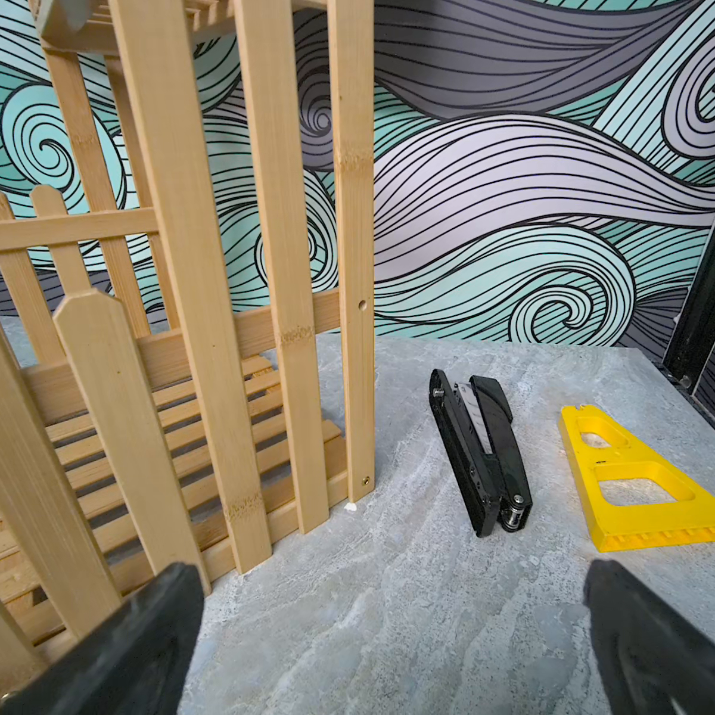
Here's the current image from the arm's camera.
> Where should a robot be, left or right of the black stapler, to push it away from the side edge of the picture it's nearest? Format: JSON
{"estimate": "right"}
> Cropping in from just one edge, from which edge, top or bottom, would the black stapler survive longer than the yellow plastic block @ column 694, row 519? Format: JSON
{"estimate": "bottom"}
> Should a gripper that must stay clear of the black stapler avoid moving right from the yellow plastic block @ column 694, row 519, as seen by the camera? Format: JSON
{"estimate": "no"}
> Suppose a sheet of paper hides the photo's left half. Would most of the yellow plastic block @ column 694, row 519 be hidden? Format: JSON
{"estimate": "no"}
